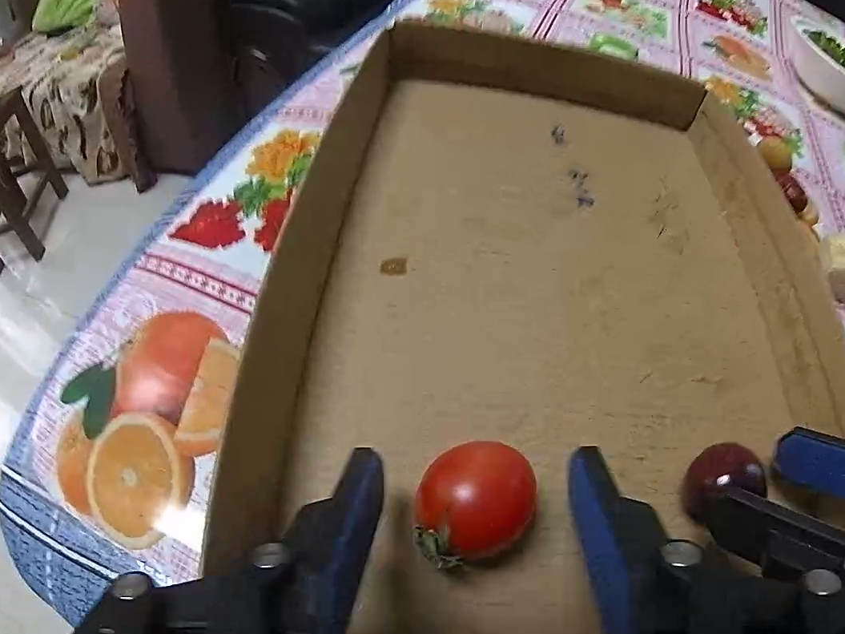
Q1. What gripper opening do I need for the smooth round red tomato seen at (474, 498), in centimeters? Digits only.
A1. 3.2

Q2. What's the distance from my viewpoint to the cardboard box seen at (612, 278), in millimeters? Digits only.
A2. 201

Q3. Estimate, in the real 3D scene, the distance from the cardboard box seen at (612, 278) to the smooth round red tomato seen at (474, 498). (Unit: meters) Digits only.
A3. 0.121

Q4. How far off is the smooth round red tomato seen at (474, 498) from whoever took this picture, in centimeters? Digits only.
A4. 11.5

